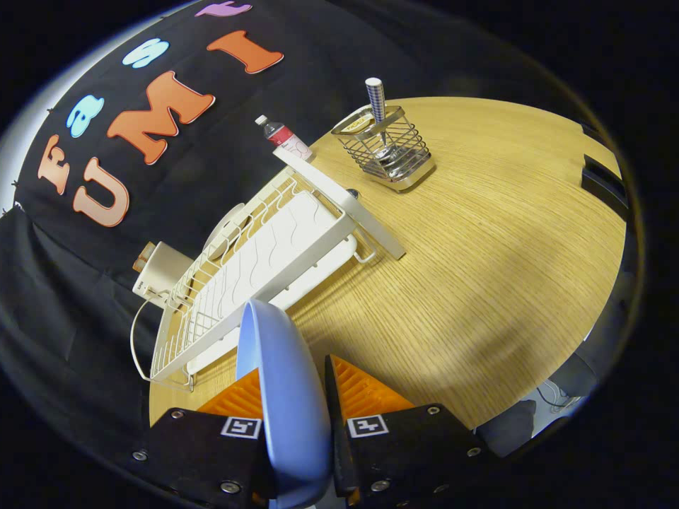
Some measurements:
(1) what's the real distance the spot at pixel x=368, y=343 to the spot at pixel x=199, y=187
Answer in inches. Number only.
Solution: 31.6
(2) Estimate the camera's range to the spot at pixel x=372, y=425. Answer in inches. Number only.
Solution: 2.4
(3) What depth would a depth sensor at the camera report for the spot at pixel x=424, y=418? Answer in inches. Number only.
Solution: 2.4
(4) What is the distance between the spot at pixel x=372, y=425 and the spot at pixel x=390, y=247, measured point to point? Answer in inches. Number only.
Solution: 6.0
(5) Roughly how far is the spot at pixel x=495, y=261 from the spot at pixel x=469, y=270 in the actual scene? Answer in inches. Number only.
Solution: 0.9
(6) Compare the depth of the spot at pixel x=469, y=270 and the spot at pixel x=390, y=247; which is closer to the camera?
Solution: spot at pixel x=469, y=270
